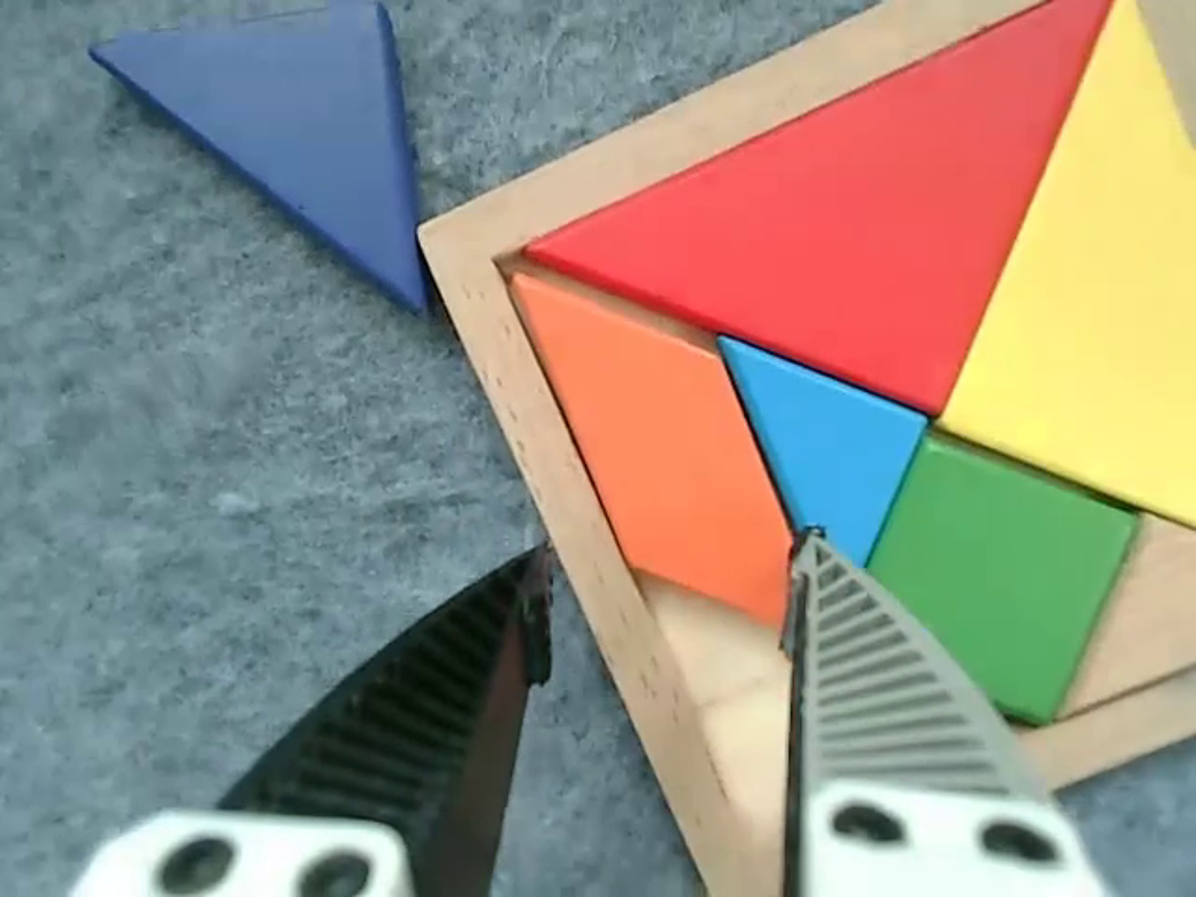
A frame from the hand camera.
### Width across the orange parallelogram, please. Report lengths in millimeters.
Around 25 millimetres

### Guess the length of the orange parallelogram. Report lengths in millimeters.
Around 53 millimetres

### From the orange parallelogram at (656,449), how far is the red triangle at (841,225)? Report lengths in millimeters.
Around 43 millimetres

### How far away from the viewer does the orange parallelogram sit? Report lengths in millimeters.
Around 129 millimetres

